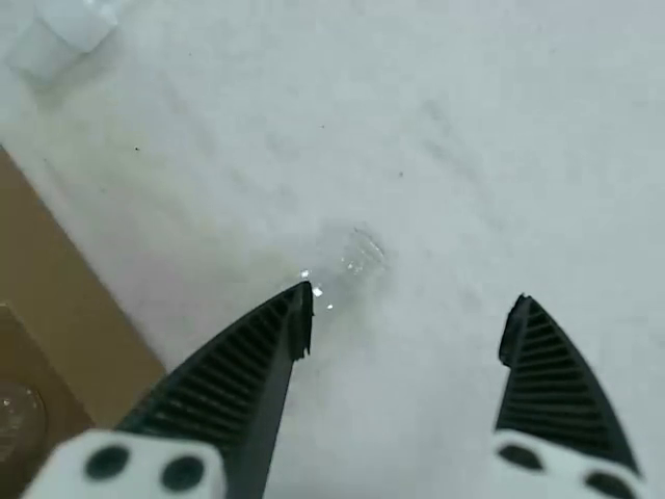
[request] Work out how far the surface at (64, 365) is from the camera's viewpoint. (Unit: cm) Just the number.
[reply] 17.3
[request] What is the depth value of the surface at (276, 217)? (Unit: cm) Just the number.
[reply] 21.1
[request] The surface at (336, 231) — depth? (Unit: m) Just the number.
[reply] 0.207
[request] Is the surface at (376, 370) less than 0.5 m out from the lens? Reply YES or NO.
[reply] YES
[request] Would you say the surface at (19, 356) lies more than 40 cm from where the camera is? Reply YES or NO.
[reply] NO
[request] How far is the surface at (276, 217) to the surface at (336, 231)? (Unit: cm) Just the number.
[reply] 2.8
